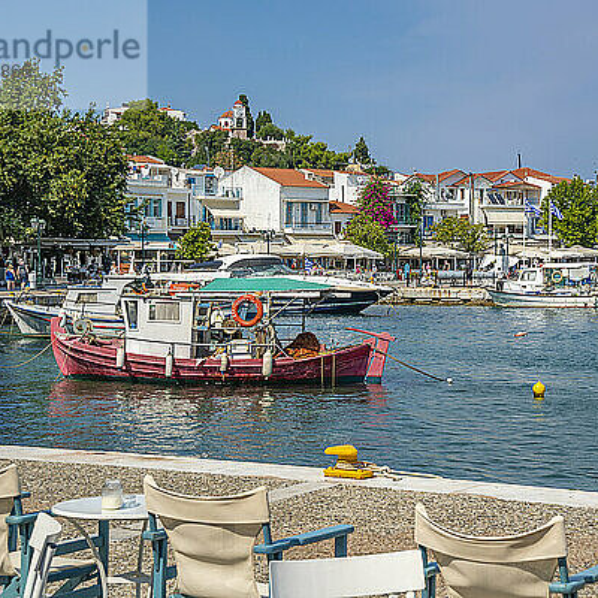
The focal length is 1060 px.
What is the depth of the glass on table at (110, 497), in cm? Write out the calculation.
Opposite edges: (111, 479), (111, 510)
Physical size ~ 18.9 cm
Apparent size = 510 - 479 = 31 px
Distance = focal length * physical size / apparent size = 1060 * 18.9 / 31 = 646.3 cm
